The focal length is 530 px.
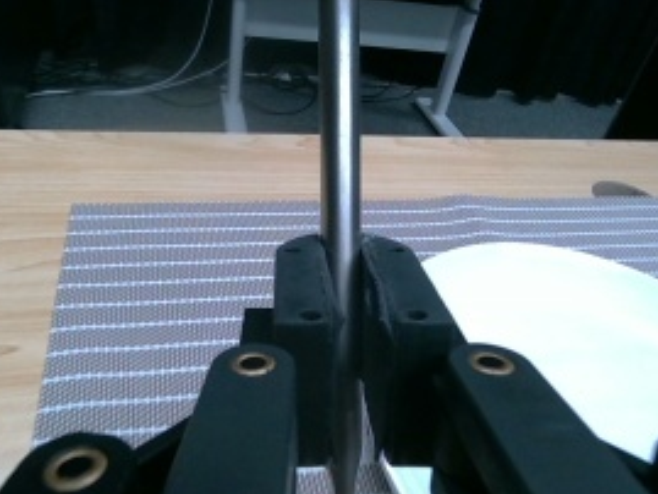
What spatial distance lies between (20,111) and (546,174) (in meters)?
1.468

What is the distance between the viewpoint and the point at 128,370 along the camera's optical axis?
203mm

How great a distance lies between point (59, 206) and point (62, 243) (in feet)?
0.098

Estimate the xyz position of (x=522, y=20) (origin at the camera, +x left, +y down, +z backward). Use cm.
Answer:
(-72.0, -85.0, -205.8)

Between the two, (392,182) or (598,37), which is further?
(598,37)

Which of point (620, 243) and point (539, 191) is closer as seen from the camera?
point (620, 243)

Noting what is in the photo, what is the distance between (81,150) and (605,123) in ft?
7.513

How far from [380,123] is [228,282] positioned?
1.628 metres

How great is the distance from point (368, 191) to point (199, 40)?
1.609 m

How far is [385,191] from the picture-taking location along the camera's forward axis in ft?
1.103

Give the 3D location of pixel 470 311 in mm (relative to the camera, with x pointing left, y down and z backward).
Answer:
(-66, 31, -257)

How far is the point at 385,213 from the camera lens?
31.6 cm

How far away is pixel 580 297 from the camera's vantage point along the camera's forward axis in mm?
279

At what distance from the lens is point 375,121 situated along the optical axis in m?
1.809

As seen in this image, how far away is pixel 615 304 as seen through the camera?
0.916 ft

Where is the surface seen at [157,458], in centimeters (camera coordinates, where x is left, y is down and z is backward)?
(2.1, 2.6, -6.2)

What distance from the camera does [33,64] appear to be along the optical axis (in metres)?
1.537

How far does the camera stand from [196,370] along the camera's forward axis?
20.9cm

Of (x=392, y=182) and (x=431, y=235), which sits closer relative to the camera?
(x=431, y=235)

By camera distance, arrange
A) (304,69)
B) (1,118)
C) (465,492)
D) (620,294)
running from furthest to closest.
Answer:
1. (304,69)
2. (1,118)
3. (620,294)
4. (465,492)

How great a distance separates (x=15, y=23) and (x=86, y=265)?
1.445m

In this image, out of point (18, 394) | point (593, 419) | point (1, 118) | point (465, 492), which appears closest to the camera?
point (465, 492)

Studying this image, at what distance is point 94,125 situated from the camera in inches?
58.33
